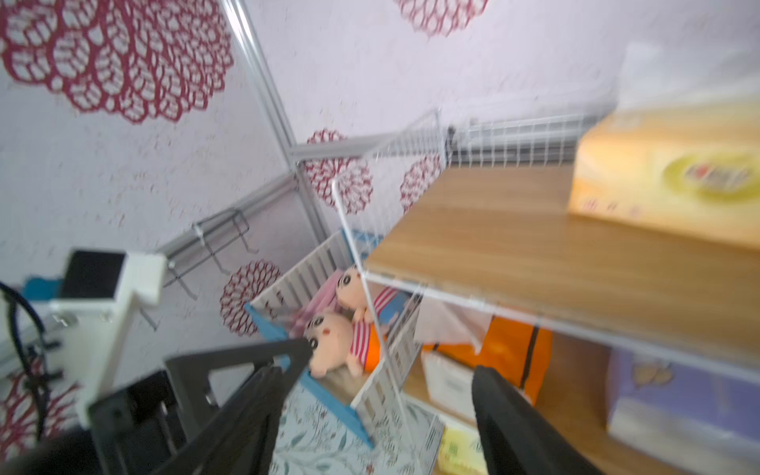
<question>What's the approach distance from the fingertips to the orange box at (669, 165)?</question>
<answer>About 9.1 cm.</answer>
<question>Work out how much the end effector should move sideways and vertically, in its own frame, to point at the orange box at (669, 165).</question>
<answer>16.6 cm right; 5.2 cm up.</answer>
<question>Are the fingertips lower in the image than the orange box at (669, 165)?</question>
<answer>Yes.</answer>
